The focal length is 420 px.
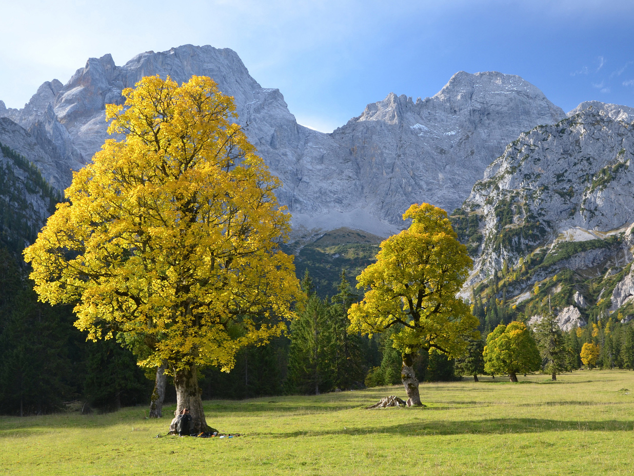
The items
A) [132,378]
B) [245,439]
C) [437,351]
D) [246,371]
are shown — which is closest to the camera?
[245,439]

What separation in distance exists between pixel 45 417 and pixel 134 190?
34193 mm

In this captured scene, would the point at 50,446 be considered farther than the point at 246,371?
No

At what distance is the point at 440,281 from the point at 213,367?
3920cm

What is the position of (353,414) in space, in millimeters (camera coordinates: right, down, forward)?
(2581, 12540, 29978)

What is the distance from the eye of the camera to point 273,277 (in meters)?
20.4

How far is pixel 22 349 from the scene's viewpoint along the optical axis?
47251 mm

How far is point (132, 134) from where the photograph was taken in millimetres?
21511

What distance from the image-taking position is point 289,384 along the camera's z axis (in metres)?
65.2

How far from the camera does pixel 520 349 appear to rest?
3003 inches

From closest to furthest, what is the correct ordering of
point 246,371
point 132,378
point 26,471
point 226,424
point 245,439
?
point 26,471 < point 245,439 < point 226,424 < point 132,378 < point 246,371

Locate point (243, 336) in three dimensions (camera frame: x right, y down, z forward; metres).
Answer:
(-3.70, 4.97, 21.32)

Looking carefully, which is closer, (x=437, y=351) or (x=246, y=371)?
(x=437, y=351)

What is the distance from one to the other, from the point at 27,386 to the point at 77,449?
36.0 metres

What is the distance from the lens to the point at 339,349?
71343 mm

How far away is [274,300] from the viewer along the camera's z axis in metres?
20.8

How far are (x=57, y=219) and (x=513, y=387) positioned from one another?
198ft

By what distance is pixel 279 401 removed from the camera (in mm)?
49874

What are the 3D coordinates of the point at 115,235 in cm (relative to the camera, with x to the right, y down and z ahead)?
(-912, -11, 1923)

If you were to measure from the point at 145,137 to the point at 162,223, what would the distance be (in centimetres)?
526

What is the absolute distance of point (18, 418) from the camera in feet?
133

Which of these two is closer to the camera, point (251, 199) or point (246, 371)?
point (251, 199)

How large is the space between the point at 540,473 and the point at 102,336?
1996 inches
